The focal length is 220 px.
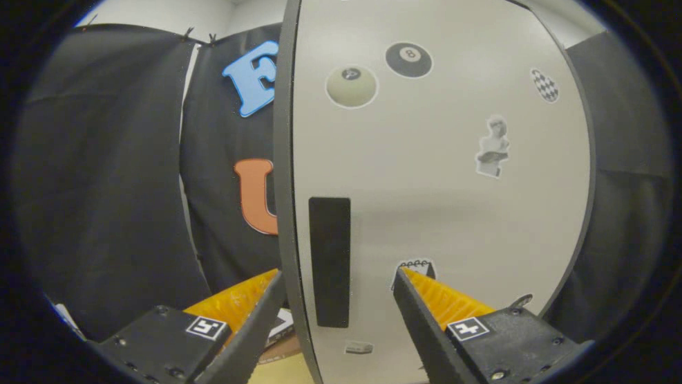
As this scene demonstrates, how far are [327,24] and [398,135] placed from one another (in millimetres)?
160

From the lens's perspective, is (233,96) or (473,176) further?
(233,96)

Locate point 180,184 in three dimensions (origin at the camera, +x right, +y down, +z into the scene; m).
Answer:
(-0.654, -0.030, 0.731)

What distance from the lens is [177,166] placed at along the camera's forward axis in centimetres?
71.6

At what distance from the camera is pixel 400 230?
0.191 meters

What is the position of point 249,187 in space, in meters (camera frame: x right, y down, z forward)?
(-0.325, -0.018, 0.743)

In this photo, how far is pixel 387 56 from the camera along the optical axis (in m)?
0.168

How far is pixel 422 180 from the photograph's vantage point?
0.596 feet

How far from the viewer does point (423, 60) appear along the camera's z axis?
0.538 ft

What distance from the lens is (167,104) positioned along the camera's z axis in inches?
24.75

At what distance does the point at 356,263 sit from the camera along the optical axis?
201 millimetres

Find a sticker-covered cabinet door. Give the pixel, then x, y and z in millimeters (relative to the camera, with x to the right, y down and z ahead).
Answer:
[441, 176], at (87, -15, 179)

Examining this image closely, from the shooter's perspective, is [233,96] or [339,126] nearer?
[339,126]

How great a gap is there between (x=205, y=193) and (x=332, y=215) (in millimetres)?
772

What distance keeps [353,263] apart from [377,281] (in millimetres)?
35

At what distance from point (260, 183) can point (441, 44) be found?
70.9cm

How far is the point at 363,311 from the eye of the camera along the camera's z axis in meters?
0.211
